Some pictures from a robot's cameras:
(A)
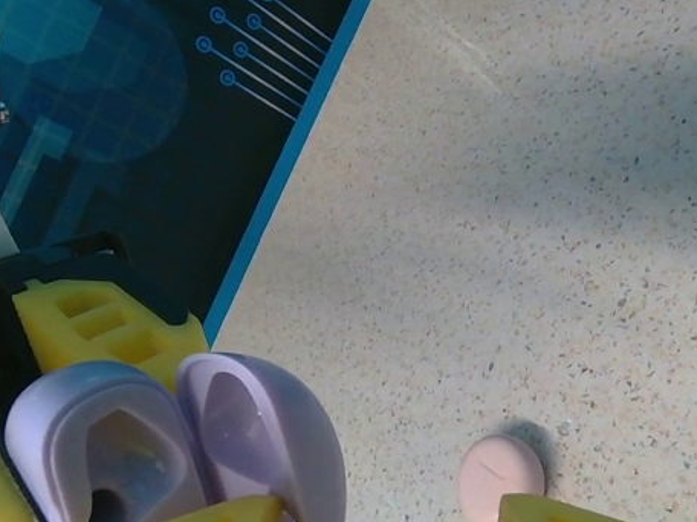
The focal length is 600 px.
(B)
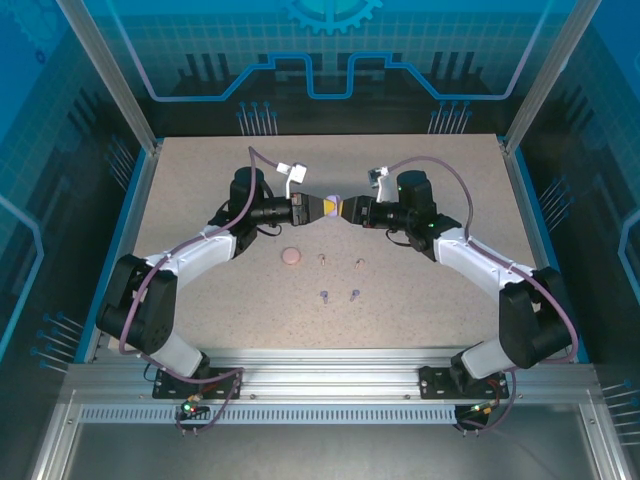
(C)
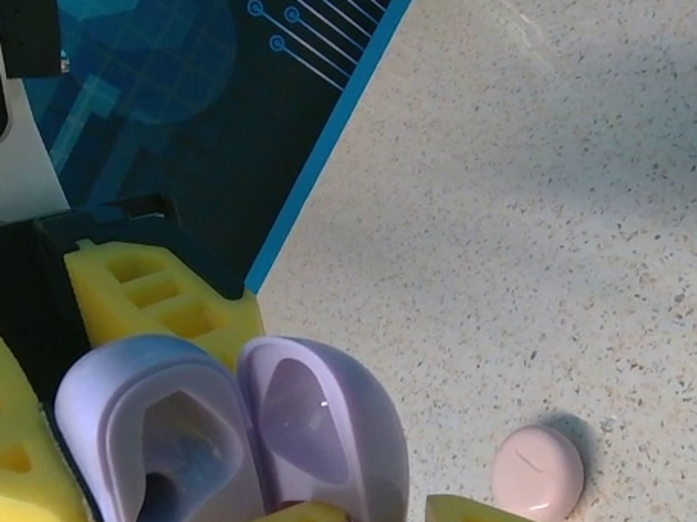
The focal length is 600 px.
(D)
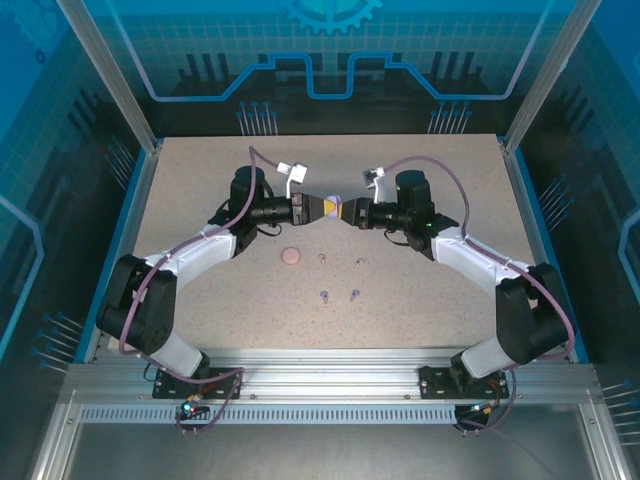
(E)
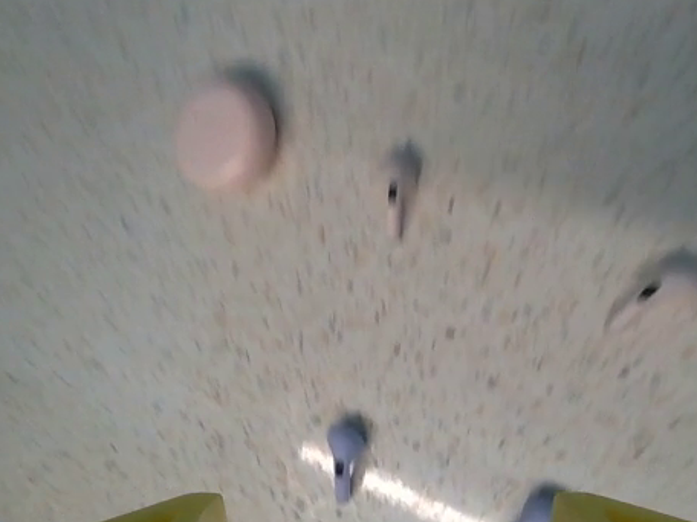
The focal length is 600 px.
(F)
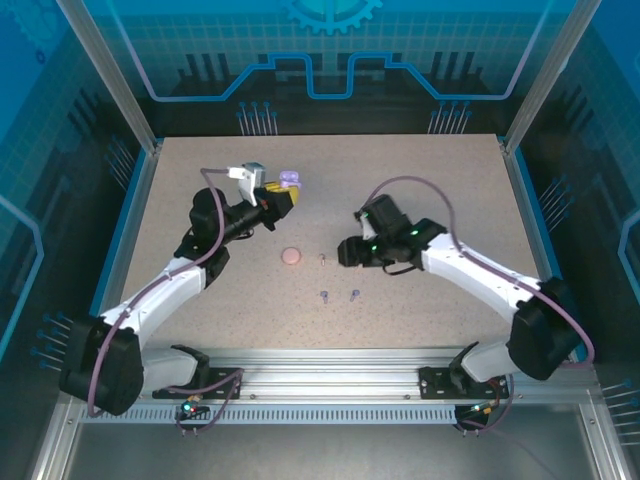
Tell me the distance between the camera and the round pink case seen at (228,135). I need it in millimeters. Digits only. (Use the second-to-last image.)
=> 253
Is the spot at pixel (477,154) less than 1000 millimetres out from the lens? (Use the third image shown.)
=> yes
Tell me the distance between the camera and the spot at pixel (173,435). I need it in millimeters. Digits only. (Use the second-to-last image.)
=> 286
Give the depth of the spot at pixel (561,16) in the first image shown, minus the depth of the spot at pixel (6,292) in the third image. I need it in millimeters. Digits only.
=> 291
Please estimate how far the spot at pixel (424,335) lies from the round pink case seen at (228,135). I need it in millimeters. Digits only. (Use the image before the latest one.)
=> 115
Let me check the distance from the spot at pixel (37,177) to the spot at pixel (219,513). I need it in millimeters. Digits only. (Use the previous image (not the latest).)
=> 303
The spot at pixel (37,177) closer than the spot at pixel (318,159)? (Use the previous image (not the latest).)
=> no
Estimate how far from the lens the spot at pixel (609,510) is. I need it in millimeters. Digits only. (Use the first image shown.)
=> 259
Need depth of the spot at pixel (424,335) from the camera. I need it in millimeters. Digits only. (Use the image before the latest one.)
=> 229
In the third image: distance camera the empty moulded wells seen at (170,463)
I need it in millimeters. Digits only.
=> 81
